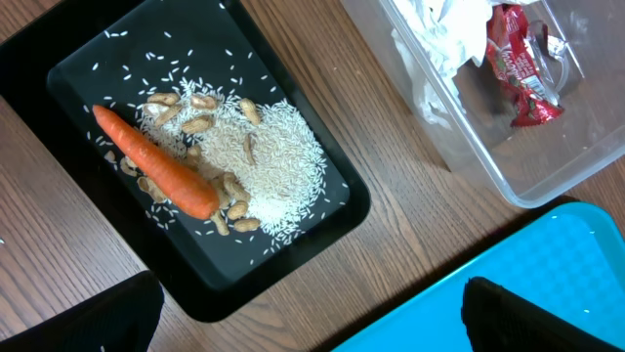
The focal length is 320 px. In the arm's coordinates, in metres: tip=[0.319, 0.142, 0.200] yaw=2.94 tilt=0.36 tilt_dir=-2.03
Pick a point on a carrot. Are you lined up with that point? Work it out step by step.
Carrot: at (189, 192)
Where the gripper would land: (292, 190)
Offset right in the picture ~ -0.086 m
Offset up in the picture ~ 0.003 m
Picture right, in the arm's axes = (cos(yaw), sin(yaw)) = (cos(2.94), sin(2.94)) = (-0.980, 0.200)
Picture up, in the arm's axes = (-sin(yaw), cos(yaw)) = (-0.200, -0.980)
Move = offset right * picture right + offset up * picture up = -0.086 * (-0.980, 0.200) + 0.003 * (-0.200, -0.980) = (0.084, -0.020) m
New position = tip + move = (0.319, 0.142) + (0.084, -0.020) = (0.403, 0.122) m
Length of the move = sqrt(0.084**2 + (-0.020)**2) = 0.086 m
Lined up (within 0.02 m)? 0.086 >= 0.02, so no
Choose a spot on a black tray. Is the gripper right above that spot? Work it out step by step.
Black tray: at (209, 293)
Where the gripper would land: (292, 190)
Offset right in the picture ~ -0.079 m
Offset up in the picture ~ -0.101 m
Picture right, in the arm's axes = (cos(yaw), sin(yaw)) = (cos(2.94), sin(2.94)) = (-0.980, 0.200)
Picture up, in the arm's axes = (-sin(yaw), cos(yaw)) = (-0.200, -0.980)
Move = offset right * picture right + offset up * picture up = -0.079 * (-0.980, 0.200) + (-0.101) * (-0.200, -0.980) = (0.098, 0.083) m
New position = tip + move = (0.319, 0.142) + (0.098, 0.083) = (0.417, 0.225) m
Length of the move = sqrt(0.098**2 + 0.083**2) = 0.128 m
Lined up (within 0.02 m)? 0.128 >= 0.02, so no
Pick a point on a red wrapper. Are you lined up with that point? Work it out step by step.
Red wrapper: at (509, 57)
Where the gripper would land: (292, 190)
Offset right in the picture ~ 0.172 m
Offset up in the picture ~ 0.115 m
Picture right, in the arm's axes = (cos(yaw), sin(yaw)) = (cos(2.94), sin(2.94)) = (-0.980, 0.200)
Picture up, in the arm's axes = (-sin(yaw), cos(yaw)) = (-0.200, -0.980)
Move = offset right * picture right + offset up * picture up = 0.172 * (-0.980, 0.200) + 0.115 * (-0.200, -0.980) = (-0.192, -0.078) m
New position = tip + move = (0.319, 0.142) + (-0.192, -0.078) = (0.127, 0.064) m
Length of the move = sqrt((-0.192)**2 + (-0.078)**2) = 0.207 m
Lined up (within 0.02 m)? 0.207 >= 0.02, so no
